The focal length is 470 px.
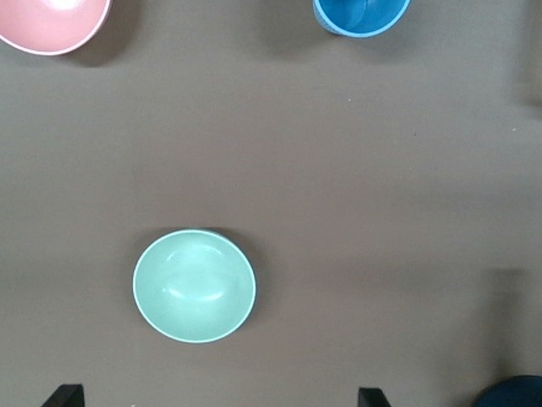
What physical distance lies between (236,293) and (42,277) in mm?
238

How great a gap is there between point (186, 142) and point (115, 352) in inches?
11.24

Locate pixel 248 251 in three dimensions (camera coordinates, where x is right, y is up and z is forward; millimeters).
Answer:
(-27, -58, 553)

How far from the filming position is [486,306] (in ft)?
1.914

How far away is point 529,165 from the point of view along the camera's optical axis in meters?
0.540

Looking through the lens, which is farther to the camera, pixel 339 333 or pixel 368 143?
pixel 339 333

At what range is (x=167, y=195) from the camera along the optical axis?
0.532m

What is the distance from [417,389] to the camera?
2.002 feet

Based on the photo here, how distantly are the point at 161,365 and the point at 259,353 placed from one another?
0.129m

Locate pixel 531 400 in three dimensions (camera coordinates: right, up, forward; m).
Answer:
(0.318, -0.240, 0.559)

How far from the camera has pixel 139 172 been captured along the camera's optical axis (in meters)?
0.524

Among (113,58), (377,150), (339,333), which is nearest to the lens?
(113,58)

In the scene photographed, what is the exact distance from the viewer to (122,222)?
1.763 feet

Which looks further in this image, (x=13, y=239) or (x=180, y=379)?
(x=180, y=379)

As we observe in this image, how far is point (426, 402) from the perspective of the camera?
0.616 m

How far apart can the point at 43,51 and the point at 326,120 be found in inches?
11.55

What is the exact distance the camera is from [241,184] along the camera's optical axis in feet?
1.747

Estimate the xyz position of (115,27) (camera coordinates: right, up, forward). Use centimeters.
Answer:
(-16.2, 18.3, 48.5)

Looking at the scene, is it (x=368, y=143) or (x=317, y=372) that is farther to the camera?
(x=317, y=372)

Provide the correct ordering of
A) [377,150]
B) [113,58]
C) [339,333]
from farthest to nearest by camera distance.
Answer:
[339,333] > [377,150] > [113,58]

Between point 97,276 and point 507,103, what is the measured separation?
512 millimetres

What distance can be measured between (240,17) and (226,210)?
0.208m

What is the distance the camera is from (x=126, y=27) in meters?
0.486
